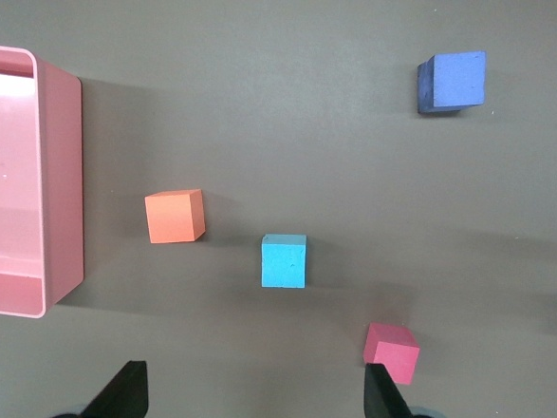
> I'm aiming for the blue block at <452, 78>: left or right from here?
right
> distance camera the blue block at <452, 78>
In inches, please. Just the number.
16.8
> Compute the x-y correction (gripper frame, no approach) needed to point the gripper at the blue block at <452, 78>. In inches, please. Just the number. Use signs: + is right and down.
8.3, -8.6
